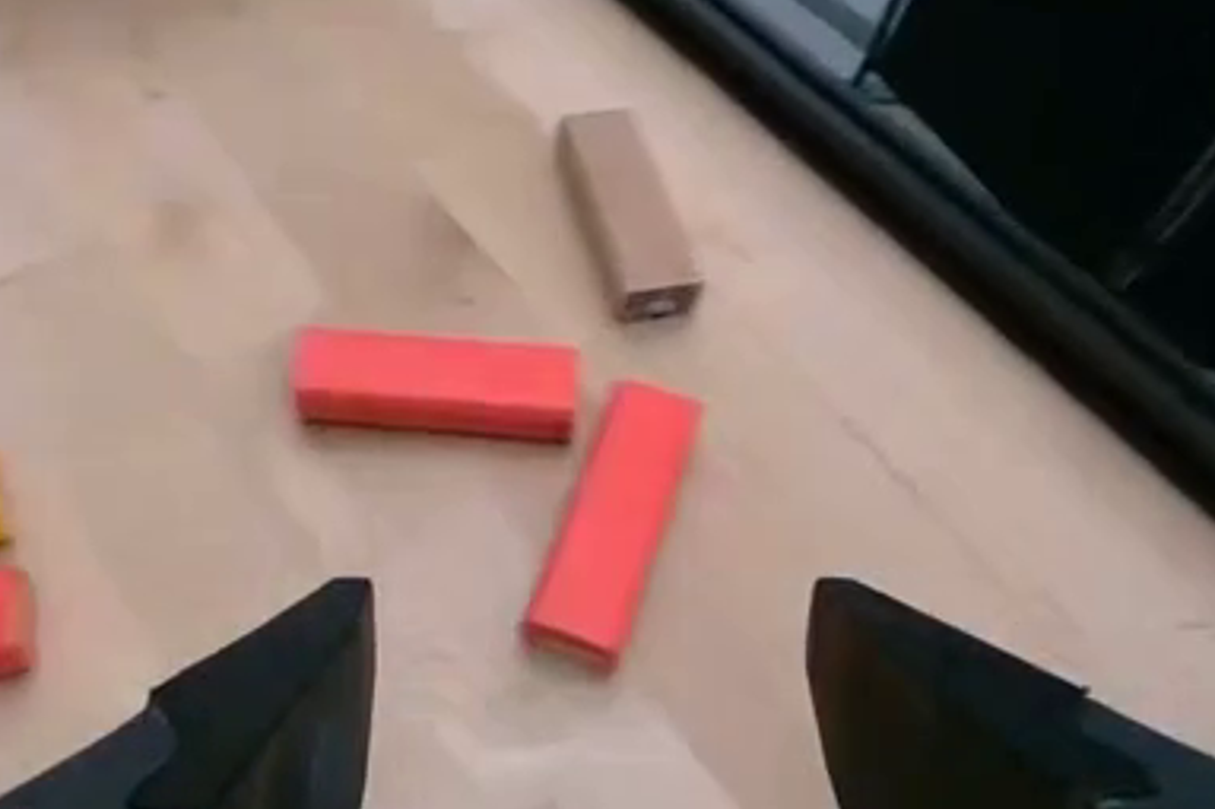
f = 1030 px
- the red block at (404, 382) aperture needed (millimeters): 25
